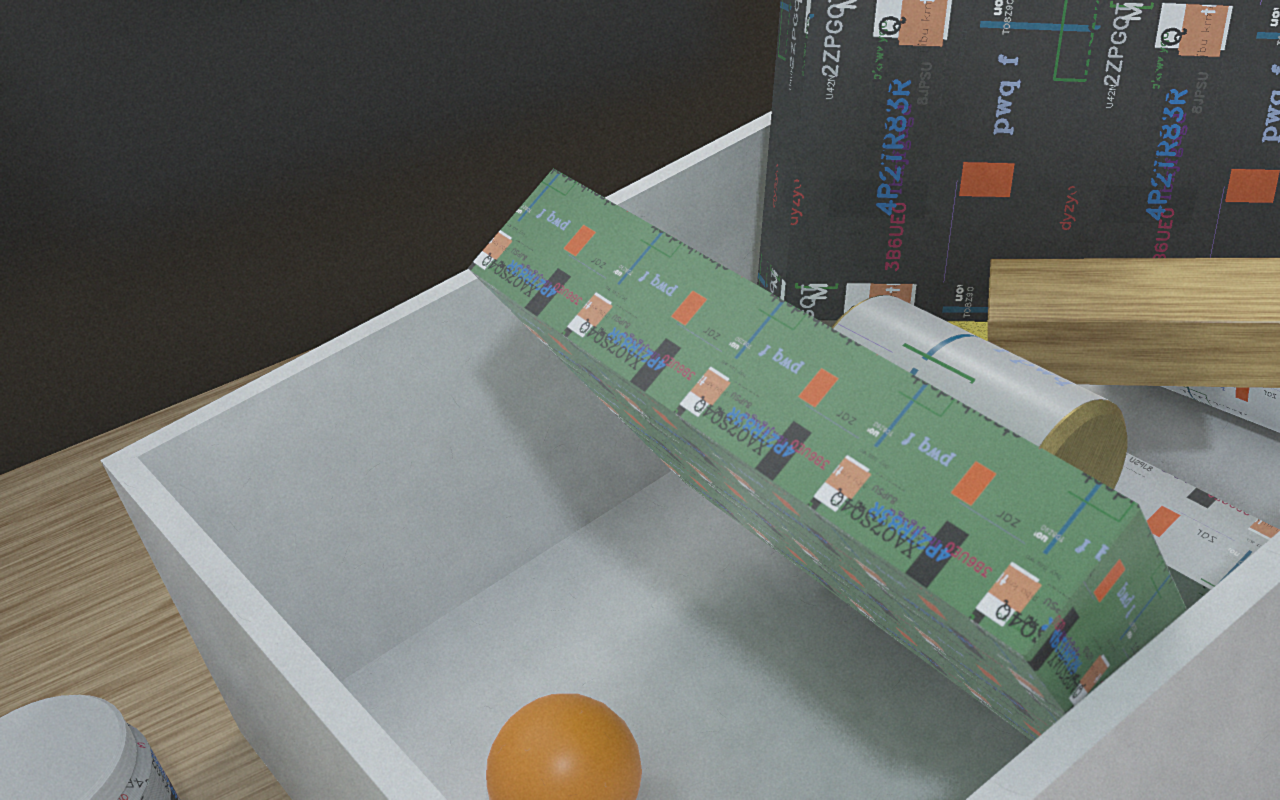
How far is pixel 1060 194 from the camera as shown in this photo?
2.255 ft

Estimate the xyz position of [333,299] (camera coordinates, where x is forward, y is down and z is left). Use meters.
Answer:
(1.008, -0.071, 0.217)

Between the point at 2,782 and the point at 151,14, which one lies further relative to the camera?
the point at 151,14

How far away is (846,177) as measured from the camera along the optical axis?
2.198 feet

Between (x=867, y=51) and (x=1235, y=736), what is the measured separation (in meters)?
0.347

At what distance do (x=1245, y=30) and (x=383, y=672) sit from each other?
520 mm

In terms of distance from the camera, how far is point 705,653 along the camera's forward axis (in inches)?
26.77

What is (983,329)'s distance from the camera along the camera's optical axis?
0.806 m

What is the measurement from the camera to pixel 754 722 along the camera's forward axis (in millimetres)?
638

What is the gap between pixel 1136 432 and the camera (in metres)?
0.750

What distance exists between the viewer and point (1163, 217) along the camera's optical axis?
2.293 ft

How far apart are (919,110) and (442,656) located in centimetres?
35.4

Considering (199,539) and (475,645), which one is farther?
(475,645)

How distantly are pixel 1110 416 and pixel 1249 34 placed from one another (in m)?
0.242

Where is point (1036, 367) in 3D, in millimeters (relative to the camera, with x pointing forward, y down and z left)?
(568, -13, -158)

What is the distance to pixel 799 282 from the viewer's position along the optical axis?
686 mm

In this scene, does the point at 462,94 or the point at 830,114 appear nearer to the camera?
the point at 830,114
